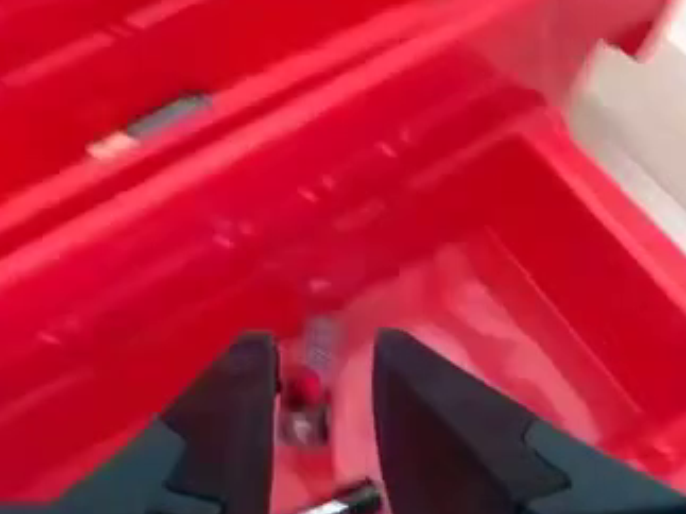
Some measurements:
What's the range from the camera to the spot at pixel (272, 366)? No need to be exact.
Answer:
91 millimetres.
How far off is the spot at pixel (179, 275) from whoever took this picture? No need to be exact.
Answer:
167 millimetres.
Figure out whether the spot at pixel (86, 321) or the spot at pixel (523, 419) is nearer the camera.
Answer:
The spot at pixel (523, 419).
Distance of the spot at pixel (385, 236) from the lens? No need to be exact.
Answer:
210 millimetres.
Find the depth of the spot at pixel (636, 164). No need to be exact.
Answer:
261 millimetres.
